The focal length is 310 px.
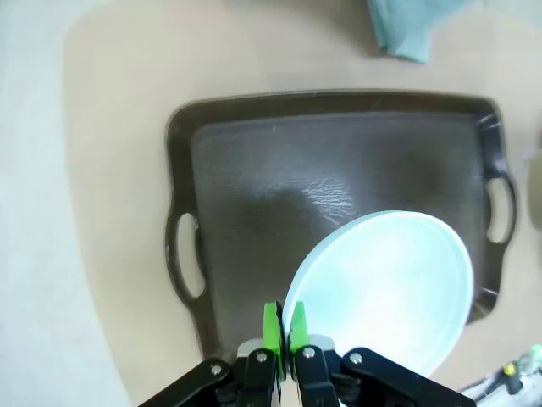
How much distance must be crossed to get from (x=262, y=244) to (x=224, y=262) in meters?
0.042

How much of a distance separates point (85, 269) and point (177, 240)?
10.8cm

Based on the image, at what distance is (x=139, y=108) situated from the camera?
0.270m

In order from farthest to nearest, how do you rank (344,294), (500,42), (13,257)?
(500,42) → (13,257) → (344,294)

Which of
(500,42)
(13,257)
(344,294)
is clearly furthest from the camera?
(500,42)

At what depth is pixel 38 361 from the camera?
0.280 meters

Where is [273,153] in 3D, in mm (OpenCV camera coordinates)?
(6, -56, 300)

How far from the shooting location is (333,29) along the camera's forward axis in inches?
11.71

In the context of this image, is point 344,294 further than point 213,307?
No

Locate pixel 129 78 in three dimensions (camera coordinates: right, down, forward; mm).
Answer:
(-135, -129, 263)

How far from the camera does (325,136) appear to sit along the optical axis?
1.008ft

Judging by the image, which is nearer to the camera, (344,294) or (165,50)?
(344,294)

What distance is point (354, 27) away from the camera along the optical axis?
302mm

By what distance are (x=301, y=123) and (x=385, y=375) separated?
256mm

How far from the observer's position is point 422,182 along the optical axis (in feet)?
1.122

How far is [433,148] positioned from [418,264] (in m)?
0.243

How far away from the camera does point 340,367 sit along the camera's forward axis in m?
0.096

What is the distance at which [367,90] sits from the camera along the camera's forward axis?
30.9 cm

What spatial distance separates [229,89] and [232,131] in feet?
0.141

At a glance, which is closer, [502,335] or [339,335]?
[339,335]

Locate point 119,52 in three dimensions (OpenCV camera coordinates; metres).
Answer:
(-0.148, -0.159, 0.257)

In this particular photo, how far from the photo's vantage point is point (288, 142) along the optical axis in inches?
11.83

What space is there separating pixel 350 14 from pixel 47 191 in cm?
38.6
